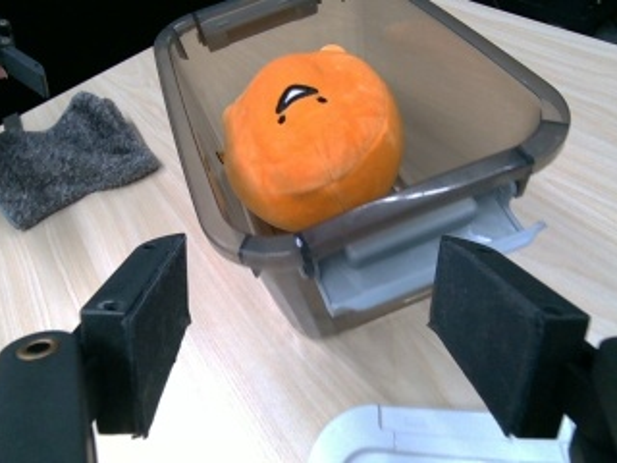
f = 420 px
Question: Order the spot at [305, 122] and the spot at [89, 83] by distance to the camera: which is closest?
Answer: the spot at [305, 122]

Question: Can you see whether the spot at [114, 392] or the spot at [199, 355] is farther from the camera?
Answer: the spot at [199, 355]

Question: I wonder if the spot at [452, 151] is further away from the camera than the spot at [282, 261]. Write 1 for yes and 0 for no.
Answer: 1

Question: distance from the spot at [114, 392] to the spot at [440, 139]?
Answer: 0.257 meters

